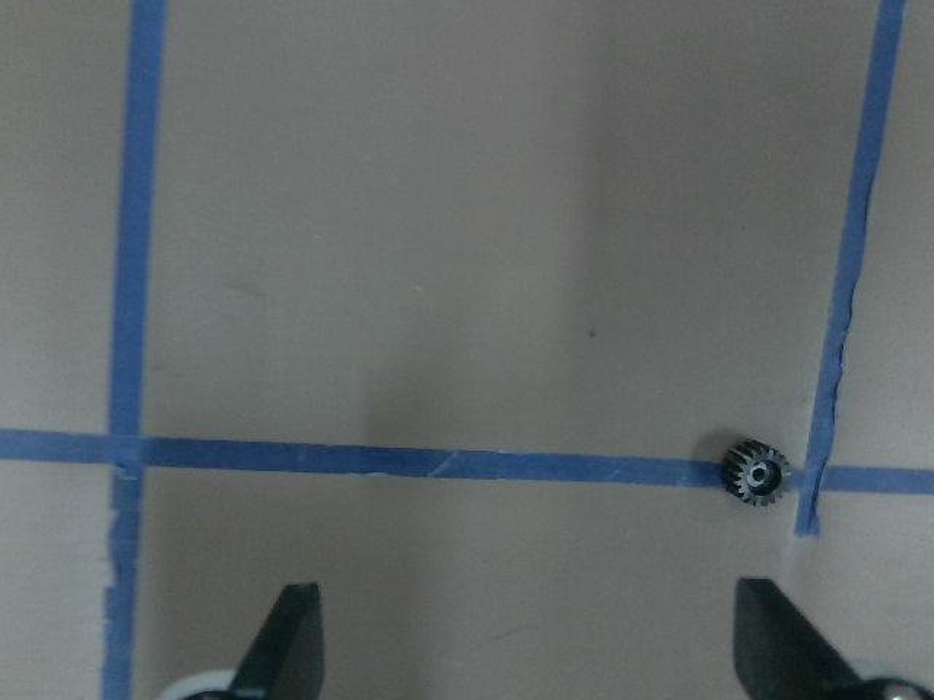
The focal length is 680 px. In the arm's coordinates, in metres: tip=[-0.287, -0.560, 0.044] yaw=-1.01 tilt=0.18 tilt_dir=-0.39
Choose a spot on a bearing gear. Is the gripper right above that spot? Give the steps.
Bearing gear: at (756, 470)
Spot straight below the gripper: (485, 533)
Offset right in the image ≈ 0.091 m
Offset up in the image ≈ 0.016 m
Image right, in the arm's axes = (cos(yaw), sin(yaw)) = (cos(-1.01), sin(-1.01)) = (0.532, -0.847)
Image up, in the arm's axes = (-sin(yaw), cos(yaw)) = (0.847, 0.532)
Move = offset right × image right + offset up × image up = 0.091 × (0.532, -0.847) + 0.016 × (0.847, 0.532) = (0.062, -0.069) m
Target = tip + move = (-0.287, -0.560) + (0.062, -0.069) = (-0.225, -0.629) m
Length of the move = √(0.062² + (-0.069)²) = 0.093 m
Lined up (within 0.02 m)? 0.093 ≥ 0.02, so no
